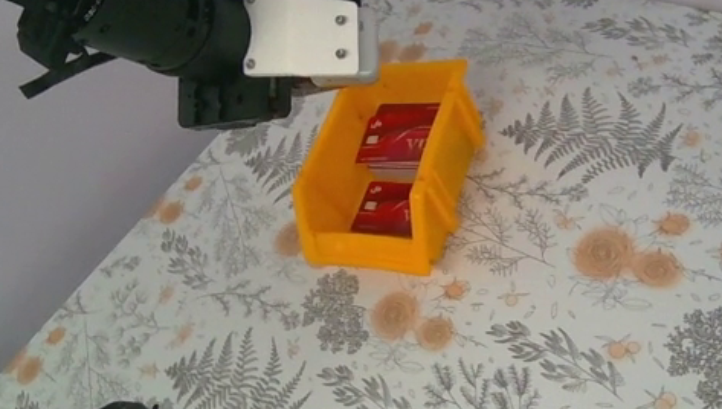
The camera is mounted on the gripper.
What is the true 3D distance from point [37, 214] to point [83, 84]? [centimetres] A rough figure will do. approx. 14 cm
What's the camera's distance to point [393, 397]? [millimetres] approx. 492 mm
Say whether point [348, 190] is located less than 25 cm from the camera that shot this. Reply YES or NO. NO
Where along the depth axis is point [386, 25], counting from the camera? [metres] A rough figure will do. approx. 0.76 m
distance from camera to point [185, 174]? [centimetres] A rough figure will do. approx. 76 cm
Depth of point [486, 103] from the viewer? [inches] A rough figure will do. approx. 24 in
